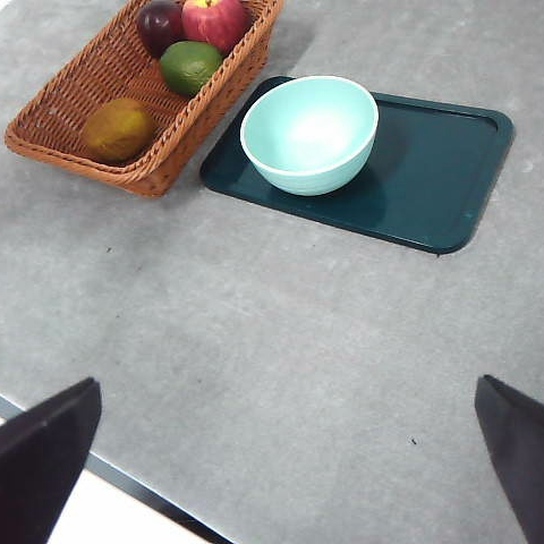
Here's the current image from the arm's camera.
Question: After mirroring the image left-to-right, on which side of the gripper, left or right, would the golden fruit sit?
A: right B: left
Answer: A: right

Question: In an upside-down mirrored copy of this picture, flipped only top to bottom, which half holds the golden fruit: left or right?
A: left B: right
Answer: A: left

